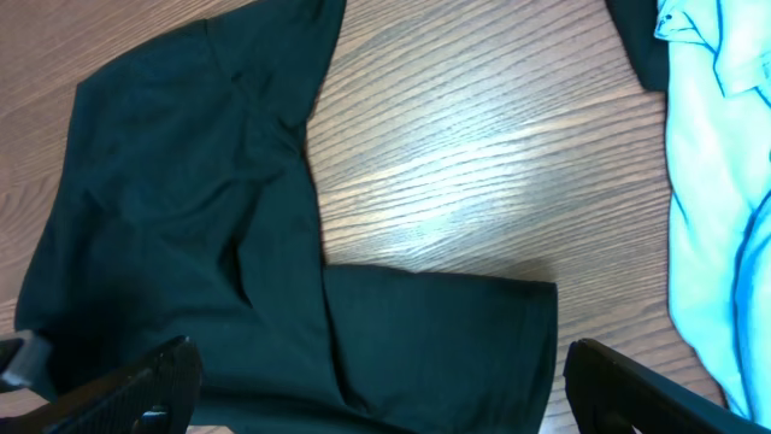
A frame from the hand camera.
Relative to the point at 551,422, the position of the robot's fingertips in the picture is higher.
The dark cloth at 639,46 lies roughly 32.1cm from the fingertips.
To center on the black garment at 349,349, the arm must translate left.
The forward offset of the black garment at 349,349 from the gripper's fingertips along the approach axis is 20.2cm.
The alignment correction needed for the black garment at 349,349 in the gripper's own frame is 3.1cm left and 18.8cm down.
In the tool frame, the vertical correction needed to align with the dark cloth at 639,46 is 6.6cm up.
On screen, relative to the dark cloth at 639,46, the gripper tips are lower.
